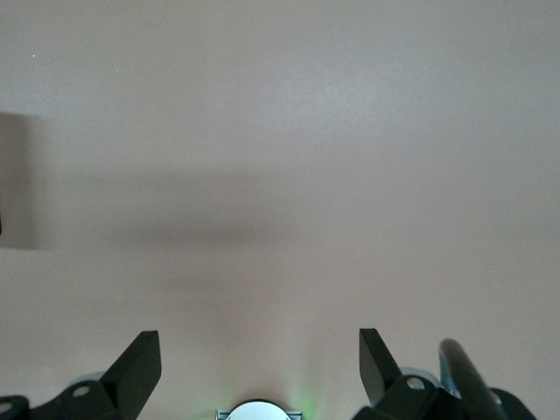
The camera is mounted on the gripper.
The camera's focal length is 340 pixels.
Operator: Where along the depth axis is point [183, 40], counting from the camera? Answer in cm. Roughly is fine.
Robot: ~56 cm
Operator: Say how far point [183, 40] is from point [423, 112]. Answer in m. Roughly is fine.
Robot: ~0.42 m
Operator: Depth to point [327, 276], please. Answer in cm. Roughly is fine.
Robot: ~66 cm
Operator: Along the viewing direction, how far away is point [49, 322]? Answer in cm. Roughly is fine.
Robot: ~68 cm
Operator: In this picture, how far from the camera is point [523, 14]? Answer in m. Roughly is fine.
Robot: ~0.55 m
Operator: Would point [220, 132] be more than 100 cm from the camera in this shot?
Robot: no
